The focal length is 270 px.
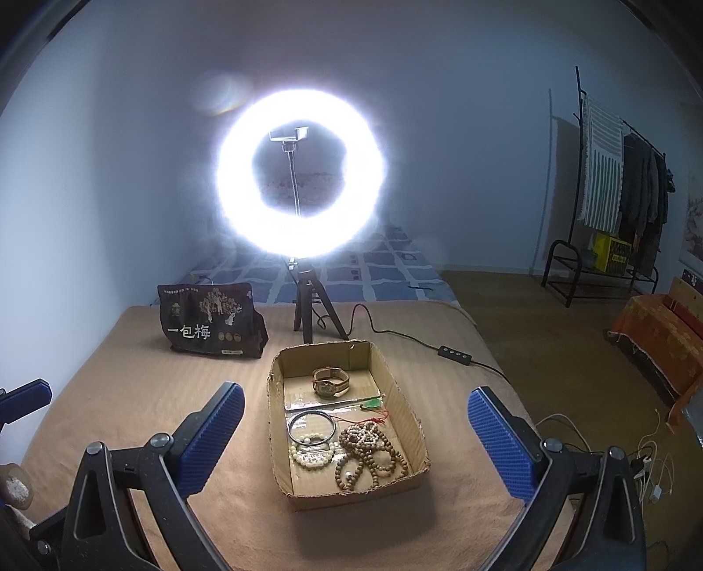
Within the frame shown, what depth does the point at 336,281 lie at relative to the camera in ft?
2.897

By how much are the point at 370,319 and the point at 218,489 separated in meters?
0.488

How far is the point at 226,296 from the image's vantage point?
1.559 feet

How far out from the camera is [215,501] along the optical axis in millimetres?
245

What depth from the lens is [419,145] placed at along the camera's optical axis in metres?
1.464

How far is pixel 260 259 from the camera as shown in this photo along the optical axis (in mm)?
1061

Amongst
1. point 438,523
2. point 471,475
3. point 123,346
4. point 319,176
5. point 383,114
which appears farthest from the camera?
point 383,114

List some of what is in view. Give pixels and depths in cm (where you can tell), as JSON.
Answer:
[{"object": "watch", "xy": [331, 381], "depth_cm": 45.3}, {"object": "metal bangle", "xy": [311, 428]}, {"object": "open cardboard box", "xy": [420, 422]}, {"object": "dark snack bag", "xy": [211, 321], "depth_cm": 49.1}, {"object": "pale bead bracelet", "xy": [310, 455]}, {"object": "lit ring light", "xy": [301, 176]}]

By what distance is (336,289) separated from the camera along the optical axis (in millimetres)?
821

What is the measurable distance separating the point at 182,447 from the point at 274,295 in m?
0.742

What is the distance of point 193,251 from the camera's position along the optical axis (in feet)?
3.379

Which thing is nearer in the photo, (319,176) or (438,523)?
(438,523)

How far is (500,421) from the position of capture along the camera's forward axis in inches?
3.16

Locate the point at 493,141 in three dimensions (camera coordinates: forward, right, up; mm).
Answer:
(1418, 959, 1125)

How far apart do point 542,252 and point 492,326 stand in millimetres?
1150

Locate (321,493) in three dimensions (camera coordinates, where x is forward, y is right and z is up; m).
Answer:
(0.271, -0.040, -0.230)

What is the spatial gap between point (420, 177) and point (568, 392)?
147.9 cm

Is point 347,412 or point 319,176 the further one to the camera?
point 319,176
